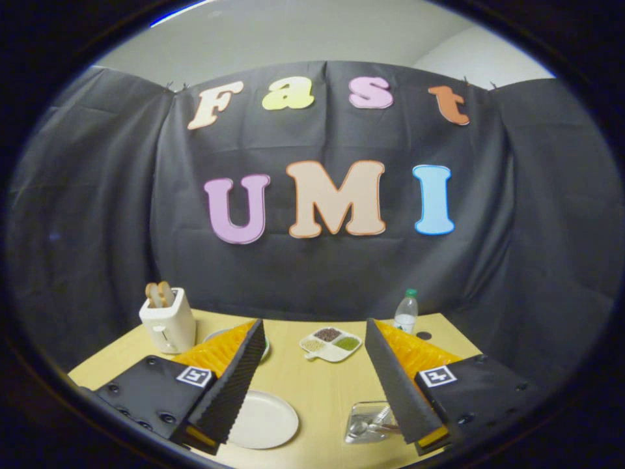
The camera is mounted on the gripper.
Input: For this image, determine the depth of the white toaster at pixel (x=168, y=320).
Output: 17.8 inches.
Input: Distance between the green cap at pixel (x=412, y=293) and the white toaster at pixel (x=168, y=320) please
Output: 26.3 inches.
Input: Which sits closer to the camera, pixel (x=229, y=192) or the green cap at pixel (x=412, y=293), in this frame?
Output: The green cap at pixel (x=412, y=293).
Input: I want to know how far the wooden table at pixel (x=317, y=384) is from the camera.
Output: 15.6 inches.
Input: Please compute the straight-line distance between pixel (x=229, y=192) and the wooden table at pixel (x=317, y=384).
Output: 31.9 inches.
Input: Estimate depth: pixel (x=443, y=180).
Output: 26.8 inches.
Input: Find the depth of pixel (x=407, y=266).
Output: 29.2 inches.
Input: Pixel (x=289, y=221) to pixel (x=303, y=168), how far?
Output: 9.0 inches.
